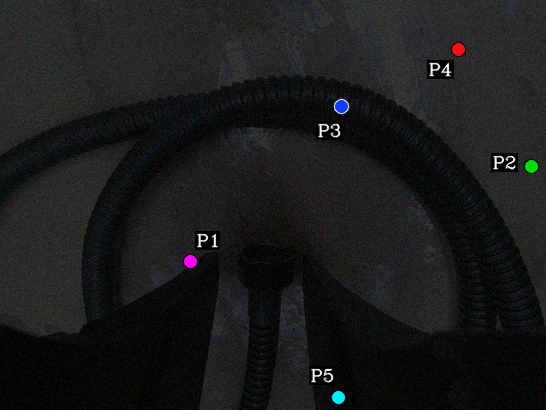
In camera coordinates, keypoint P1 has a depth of 6.2 inches.
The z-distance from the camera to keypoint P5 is 2.6 inches.
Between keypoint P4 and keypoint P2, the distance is 2.2 inches.
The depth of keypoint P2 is 5.2 inches.
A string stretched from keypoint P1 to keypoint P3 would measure 3.8 inches.
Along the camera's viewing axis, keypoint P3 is 4.3 inches out.
